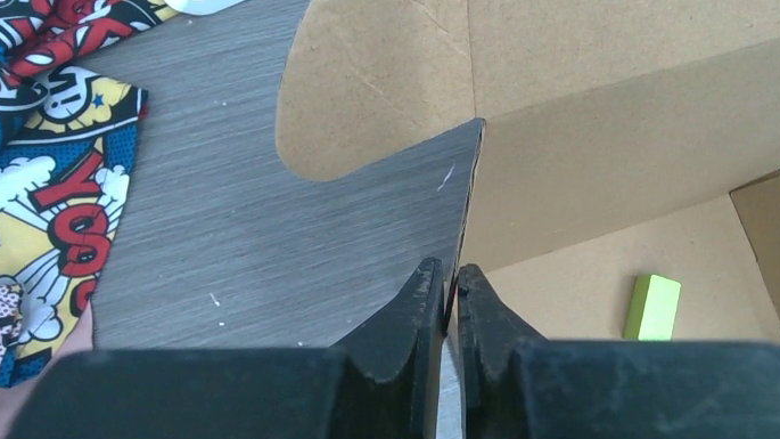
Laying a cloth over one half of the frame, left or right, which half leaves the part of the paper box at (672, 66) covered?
Right
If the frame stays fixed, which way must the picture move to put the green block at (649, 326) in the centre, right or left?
Left
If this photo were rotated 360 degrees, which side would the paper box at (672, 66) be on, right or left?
Right
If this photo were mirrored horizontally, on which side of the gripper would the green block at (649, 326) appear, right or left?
Left
